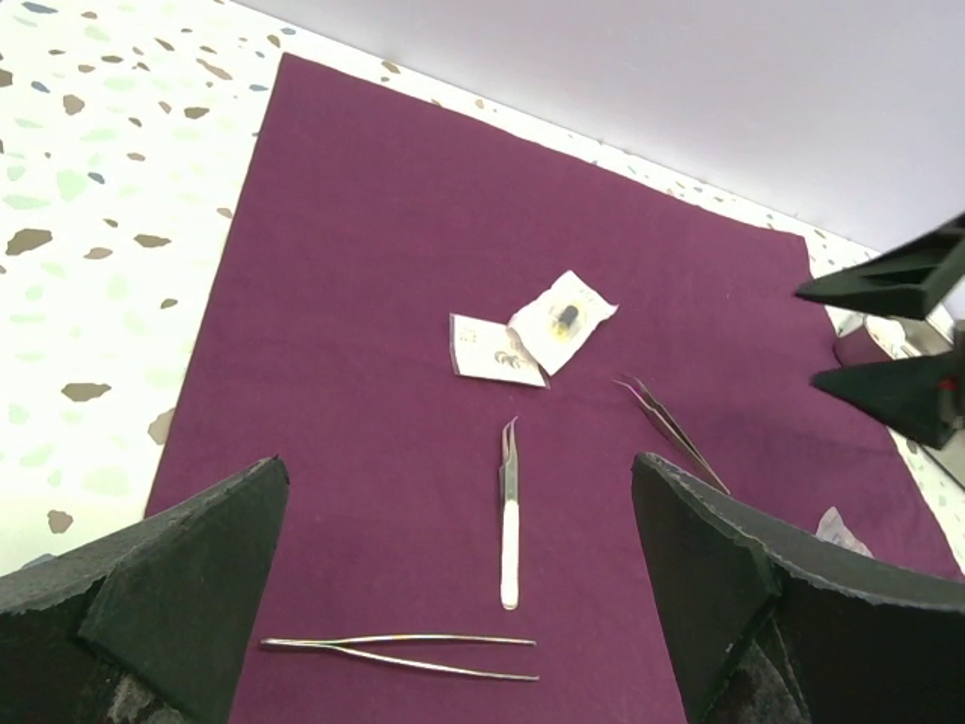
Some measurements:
### If I put my fingers on the right side of the thin pointed metal instrument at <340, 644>, from the camera's view, are they between the thin pointed metal instrument and the small white packet at <554, 325>?
yes

### Would choosing the thin pointed metal instrument be an error if the request was for whichever of the thin pointed metal instrument and the small white packet at <554, 325> is further left in the image?
no

### In a depth visualization where nearer surfaces are drawn brighter, which would appear brighter, the thin pointed metal instrument or the small white packet at <554, 325>?
the thin pointed metal instrument

